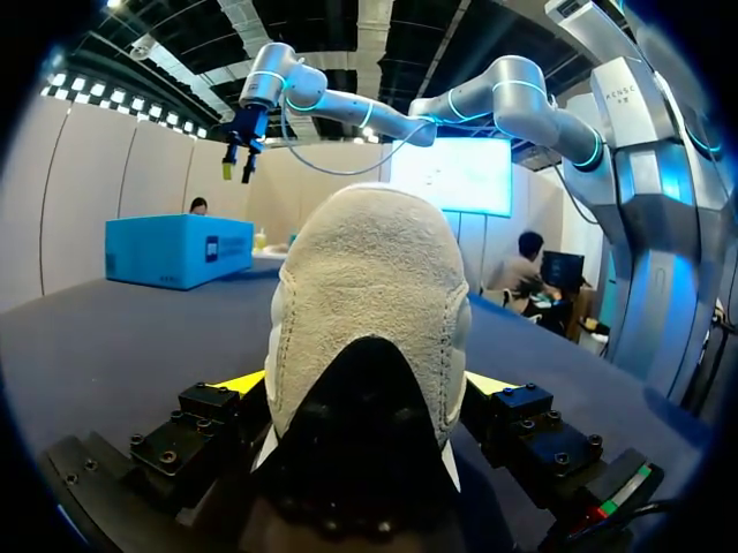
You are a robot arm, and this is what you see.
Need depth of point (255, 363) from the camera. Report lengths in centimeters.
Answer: approx. 18.4 centimeters
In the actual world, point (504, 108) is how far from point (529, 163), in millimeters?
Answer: approx. 4016 millimeters
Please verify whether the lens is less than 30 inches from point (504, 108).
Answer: yep
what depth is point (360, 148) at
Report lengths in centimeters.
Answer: approx. 219.6 centimeters
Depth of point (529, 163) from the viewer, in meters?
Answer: approx. 3.041 meters
